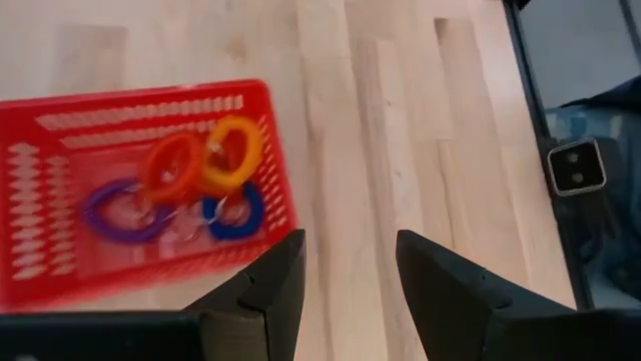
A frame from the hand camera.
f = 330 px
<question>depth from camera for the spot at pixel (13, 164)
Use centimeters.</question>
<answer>About 17.6 centimeters.</answer>
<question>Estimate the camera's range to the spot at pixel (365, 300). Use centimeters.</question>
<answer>About 24.9 centimeters.</answer>
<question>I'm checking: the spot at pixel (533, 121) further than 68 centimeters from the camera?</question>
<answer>No.</answer>
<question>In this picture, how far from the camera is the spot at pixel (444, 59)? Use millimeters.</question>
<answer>About 322 millimeters.</answer>
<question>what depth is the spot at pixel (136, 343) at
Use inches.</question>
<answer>About 1.4 inches.</answer>
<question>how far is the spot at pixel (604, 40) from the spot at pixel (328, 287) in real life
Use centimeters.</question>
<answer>About 207.2 centimeters.</answer>
